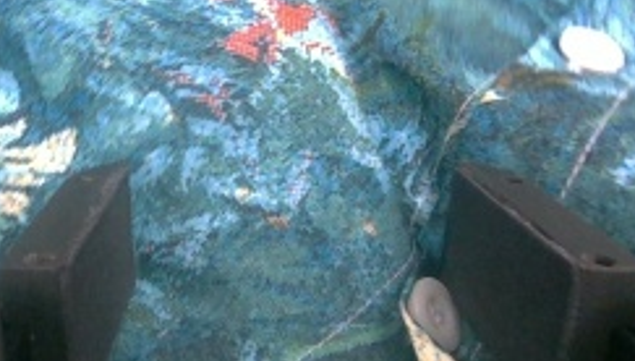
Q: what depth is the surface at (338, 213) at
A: Roughly 118 mm
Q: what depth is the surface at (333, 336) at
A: Roughly 111 mm
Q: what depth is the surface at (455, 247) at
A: Roughly 95 mm
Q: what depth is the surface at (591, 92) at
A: Roughly 132 mm
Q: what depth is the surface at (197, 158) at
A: Roughly 117 mm
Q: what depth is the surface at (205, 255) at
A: Roughly 111 mm
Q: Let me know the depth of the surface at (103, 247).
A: Roughly 78 mm
